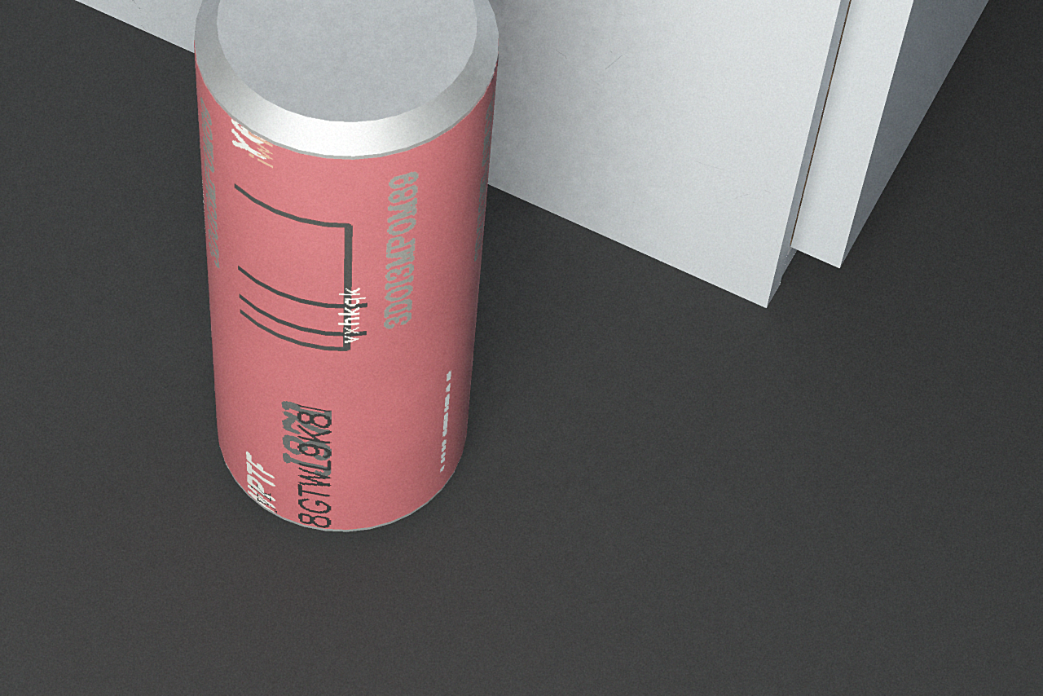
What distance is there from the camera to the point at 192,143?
2.011 ft

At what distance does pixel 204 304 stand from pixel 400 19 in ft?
0.471

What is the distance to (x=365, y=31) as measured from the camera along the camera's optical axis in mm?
460

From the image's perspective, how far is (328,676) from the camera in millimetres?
539

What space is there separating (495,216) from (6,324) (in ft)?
0.369

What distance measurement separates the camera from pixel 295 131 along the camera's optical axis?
0.449 meters

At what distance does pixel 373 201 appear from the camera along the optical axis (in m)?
0.460

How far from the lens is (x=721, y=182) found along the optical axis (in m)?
0.571

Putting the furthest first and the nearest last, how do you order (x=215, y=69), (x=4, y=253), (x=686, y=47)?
(x=4, y=253) → (x=686, y=47) → (x=215, y=69)

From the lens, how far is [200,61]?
45.8 centimetres

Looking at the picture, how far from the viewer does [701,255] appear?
1.947ft

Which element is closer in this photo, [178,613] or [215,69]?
[215,69]

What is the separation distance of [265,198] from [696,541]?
0.471 ft

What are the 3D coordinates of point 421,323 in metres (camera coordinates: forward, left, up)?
(0.498, 0.019, 0.004)

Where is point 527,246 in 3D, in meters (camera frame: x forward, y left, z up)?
(0.602, -0.001, 0.023)

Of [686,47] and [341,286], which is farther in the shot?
[686,47]

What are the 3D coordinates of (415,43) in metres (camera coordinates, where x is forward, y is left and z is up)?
(0.459, 0.018, 0.052)

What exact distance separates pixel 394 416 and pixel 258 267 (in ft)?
0.170

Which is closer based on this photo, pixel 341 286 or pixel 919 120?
pixel 341 286

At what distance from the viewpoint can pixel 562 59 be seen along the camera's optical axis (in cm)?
56.5

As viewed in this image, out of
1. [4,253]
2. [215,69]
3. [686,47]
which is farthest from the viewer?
[4,253]

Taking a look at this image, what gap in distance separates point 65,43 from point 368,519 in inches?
6.00

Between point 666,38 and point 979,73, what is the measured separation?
0.125m
